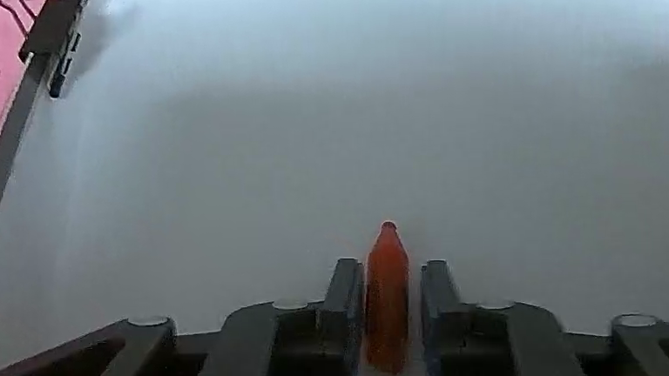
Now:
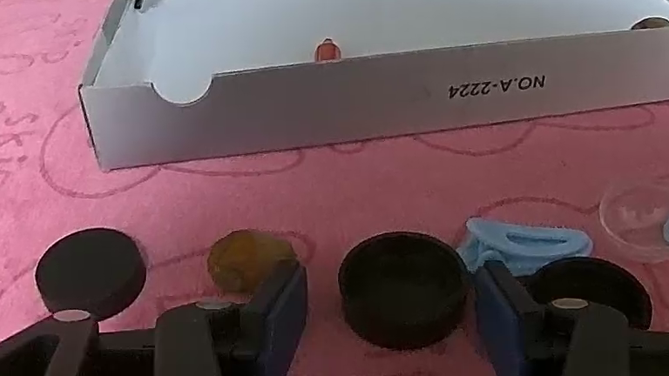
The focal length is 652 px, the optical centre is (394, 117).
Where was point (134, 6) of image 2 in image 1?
[49, 93]
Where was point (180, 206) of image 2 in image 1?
out of view
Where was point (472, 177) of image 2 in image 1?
out of view
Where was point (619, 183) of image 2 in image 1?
out of view
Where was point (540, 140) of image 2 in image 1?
out of view
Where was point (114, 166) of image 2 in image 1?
out of view
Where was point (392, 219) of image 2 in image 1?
out of view
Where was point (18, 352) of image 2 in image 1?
on the gripper
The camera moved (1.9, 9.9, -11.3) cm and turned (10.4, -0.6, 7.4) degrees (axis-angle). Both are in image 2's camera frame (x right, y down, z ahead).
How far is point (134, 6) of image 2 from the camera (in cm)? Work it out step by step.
Same point in image 1: (49, 93)
Lens distortion: too large to triangulate
Estimated depth: about 31.0 cm
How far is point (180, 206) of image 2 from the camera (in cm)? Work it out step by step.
Same point in image 1: out of view, so can't triangulate
Estimated depth: about 20.7 cm
